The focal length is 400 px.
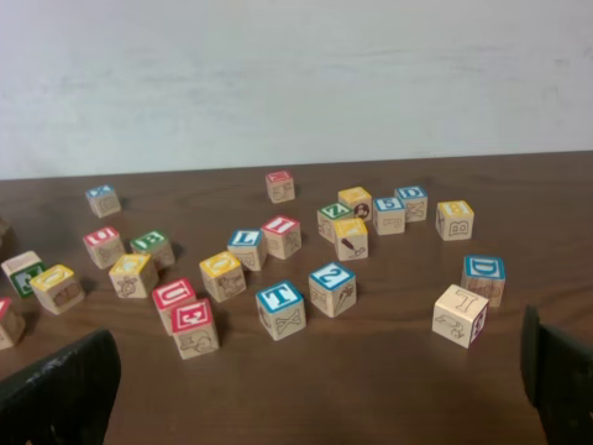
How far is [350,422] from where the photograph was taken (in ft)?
0.847

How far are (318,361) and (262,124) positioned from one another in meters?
0.396

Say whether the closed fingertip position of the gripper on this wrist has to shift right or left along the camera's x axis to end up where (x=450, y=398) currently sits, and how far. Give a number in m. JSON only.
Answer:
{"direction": "right", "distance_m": 0.099}

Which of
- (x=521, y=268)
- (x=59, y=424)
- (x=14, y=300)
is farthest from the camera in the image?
(x=14, y=300)

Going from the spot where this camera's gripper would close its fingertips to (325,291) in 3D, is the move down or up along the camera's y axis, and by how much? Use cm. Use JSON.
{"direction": "down", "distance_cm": 2.2}

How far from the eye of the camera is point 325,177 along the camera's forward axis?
583 millimetres

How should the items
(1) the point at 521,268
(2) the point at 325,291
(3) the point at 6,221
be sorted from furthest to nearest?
(3) the point at 6,221 → (1) the point at 521,268 → (2) the point at 325,291

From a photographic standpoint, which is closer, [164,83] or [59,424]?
[59,424]

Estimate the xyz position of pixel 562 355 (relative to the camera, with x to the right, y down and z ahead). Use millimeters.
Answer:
(55, 28, 80)

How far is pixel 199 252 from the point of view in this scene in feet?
1.464

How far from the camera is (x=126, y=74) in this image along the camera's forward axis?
0.581m

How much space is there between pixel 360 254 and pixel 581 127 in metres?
0.425

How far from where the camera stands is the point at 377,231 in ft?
1.443

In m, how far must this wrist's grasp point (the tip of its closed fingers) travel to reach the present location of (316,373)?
0.214

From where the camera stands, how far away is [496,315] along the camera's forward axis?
321 millimetres

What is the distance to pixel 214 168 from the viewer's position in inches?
25.47

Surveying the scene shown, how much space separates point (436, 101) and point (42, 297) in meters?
0.528

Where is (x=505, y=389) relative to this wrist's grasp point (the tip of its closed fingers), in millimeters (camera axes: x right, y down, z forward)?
(138, 80, 169)

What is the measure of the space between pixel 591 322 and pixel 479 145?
349 mm

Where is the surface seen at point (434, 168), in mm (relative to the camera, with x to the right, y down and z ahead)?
(201, -78, 573)

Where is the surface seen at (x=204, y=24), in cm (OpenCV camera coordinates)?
(-12.2, -26.4, 53.7)

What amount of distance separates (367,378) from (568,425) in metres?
0.216

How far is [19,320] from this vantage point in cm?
36.3

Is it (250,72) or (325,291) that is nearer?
(325,291)

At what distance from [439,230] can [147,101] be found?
0.451m

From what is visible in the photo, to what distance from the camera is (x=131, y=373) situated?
313mm

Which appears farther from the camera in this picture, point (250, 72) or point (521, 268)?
point (250, 72)
